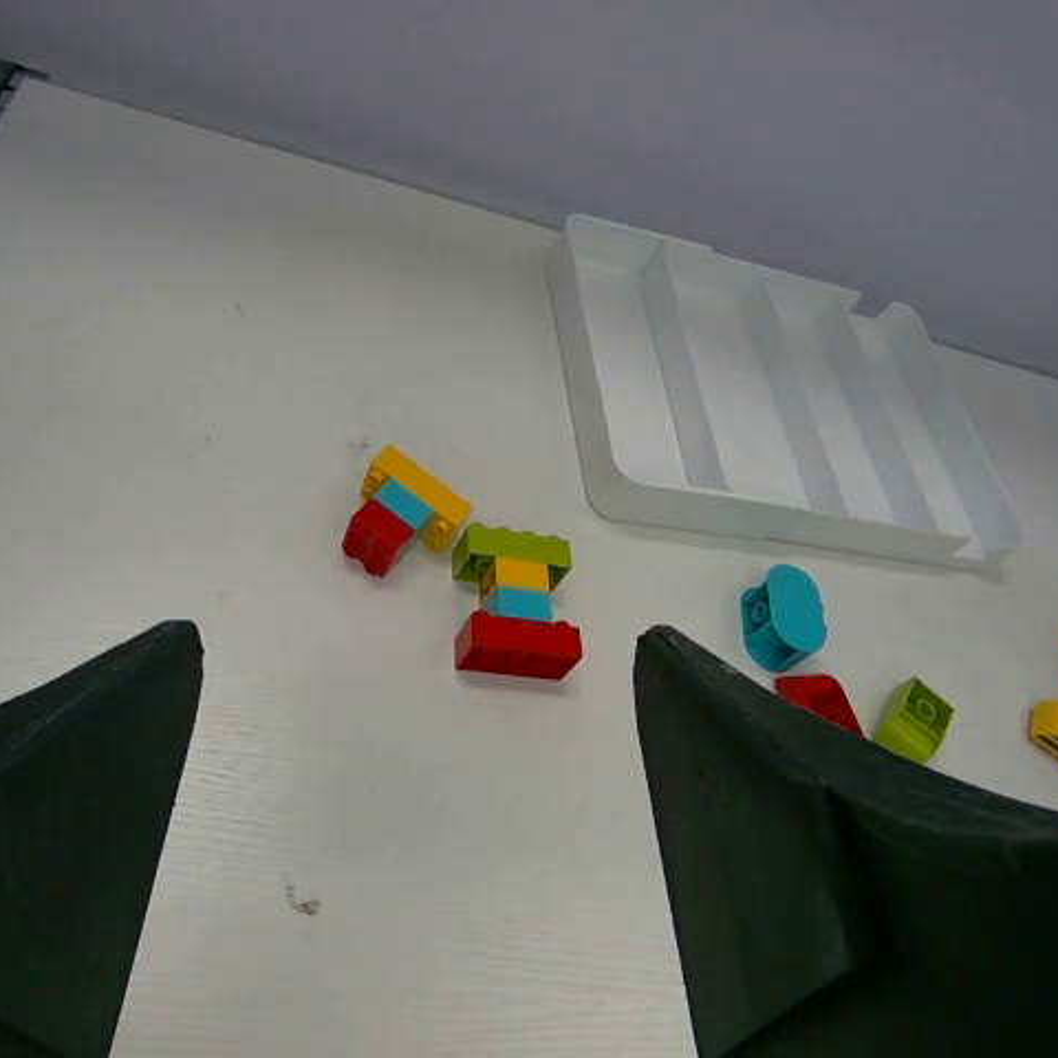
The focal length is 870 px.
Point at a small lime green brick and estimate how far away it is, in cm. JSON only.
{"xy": [915, 721], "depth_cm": 52.3}
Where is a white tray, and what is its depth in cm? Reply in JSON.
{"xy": [743, 408], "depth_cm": 66.6}
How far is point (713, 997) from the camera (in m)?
0.104
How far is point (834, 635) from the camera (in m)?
0.569
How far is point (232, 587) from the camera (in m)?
0.461
